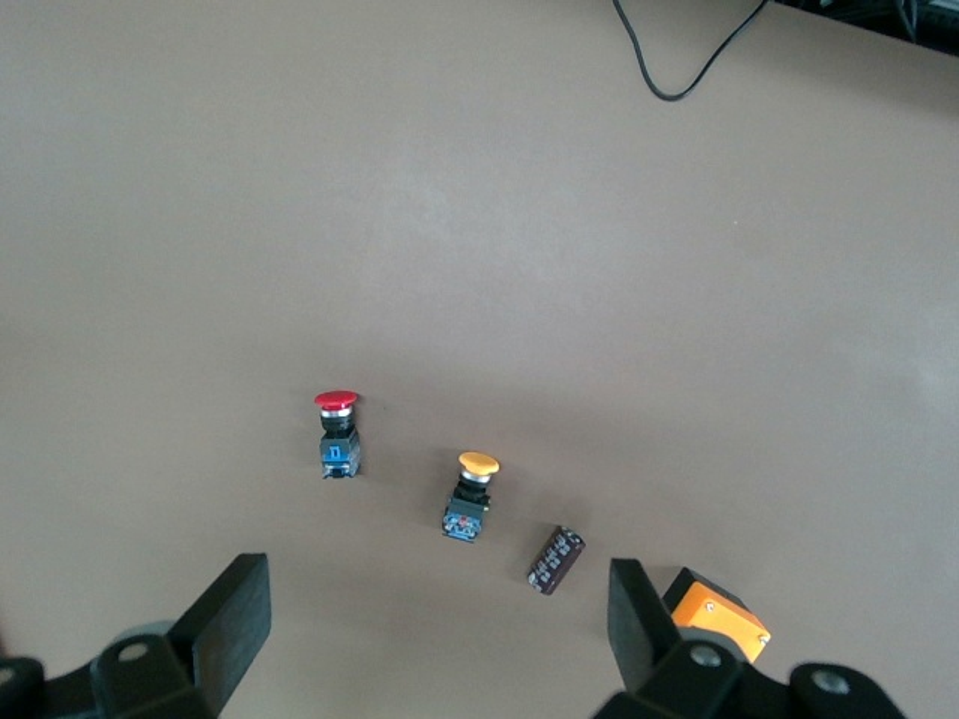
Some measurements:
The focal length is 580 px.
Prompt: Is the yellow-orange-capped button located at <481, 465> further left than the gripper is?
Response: no

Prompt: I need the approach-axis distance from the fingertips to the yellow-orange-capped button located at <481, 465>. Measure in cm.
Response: The yellow-orange-capped button located at <481, 465> is 37.2 centimetres ahead.

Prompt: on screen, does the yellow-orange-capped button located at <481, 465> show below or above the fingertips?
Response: The yellow-orange-capped button located at <481, 465> appears above the fingertips in the photo.

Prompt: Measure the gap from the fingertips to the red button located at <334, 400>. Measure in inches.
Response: Estimated at 15.5 inches.

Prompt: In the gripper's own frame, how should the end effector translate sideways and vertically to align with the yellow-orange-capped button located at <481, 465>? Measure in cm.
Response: To line the gripper up with the yellow-orange-capped button located at <481, 465> in its own frame, it should move 1.3 centimetres to the right and 8.0 centimetres down.

